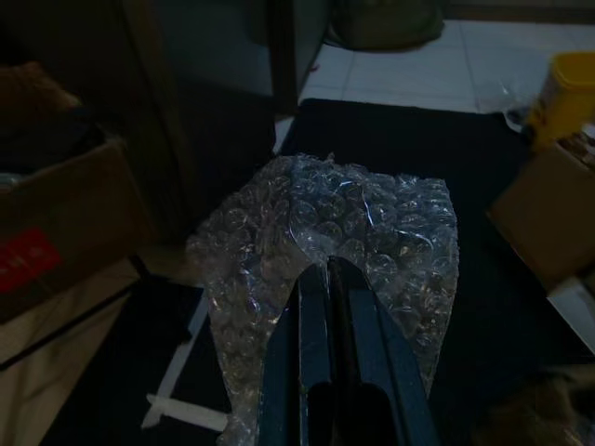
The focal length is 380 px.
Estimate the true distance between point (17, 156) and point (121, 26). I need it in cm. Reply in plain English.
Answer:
A string stretched from point (17, 156) to point (121, 26) would measure 28.8 centimeters.
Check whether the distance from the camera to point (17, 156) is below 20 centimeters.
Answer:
Nope.
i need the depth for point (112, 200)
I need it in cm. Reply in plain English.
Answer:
In this image, the depth of point (112, 200) is roughly 49.7 centimeters.
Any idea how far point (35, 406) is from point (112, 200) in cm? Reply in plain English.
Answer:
A string stretched from point (35, 406) to point (112, 200) would measure 61.7 centimeters.
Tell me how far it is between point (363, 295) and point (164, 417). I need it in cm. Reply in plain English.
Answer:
From point (363, 295) to point (164, 417) it is 84.8 centimeters.
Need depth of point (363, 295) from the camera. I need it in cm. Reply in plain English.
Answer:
The distance from the camera to point (363, 295) is 8.4 centimeters.
